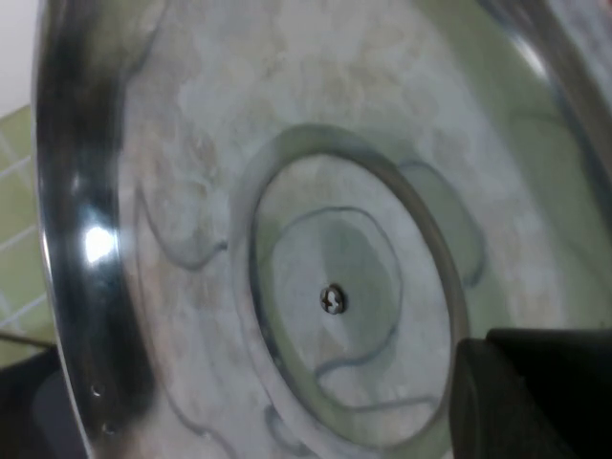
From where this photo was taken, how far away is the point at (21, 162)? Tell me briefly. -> It's 15 in away.
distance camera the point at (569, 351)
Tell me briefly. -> Maybe 4 in.
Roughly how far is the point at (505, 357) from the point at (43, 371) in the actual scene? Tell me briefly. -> Roughly 11 in in a straight line.
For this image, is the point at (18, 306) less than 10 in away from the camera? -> No
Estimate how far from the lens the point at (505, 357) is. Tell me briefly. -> About 4 in.
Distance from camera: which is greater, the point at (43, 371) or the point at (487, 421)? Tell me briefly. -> That would be the point at (43, 371).
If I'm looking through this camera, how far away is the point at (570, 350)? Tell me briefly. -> The depth is 4 in.
